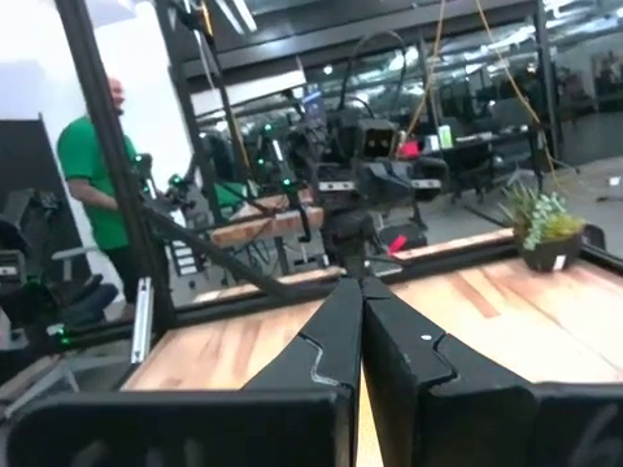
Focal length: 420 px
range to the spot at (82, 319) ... 0.9 m
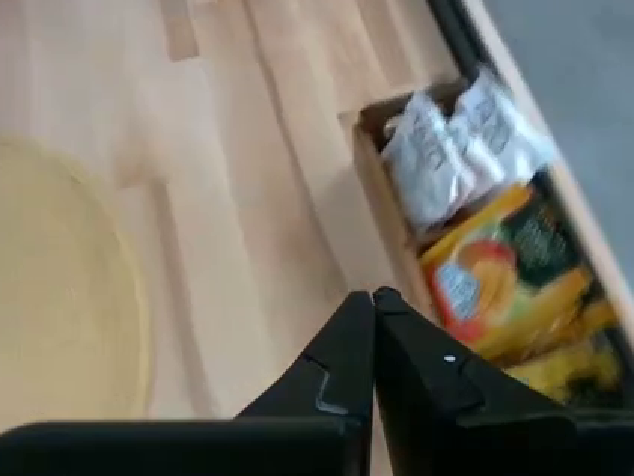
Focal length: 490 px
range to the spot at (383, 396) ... 0.1 m
